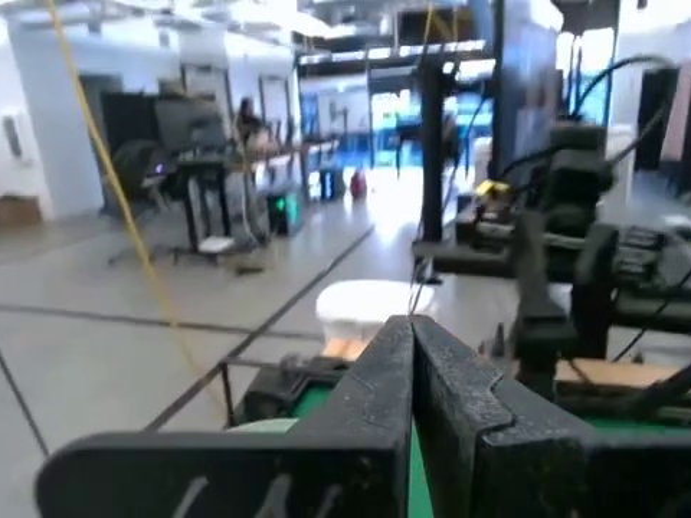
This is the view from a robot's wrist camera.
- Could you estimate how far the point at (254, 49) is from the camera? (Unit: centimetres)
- 535.1 centimetres
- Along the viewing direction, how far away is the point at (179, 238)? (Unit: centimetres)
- 466.3 centimetres
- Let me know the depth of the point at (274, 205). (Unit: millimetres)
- 4819 millimetres
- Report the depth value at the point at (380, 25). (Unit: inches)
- 210.1 inches
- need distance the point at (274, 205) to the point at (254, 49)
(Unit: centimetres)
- 192.8 centimetres
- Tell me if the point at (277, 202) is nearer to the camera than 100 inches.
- No
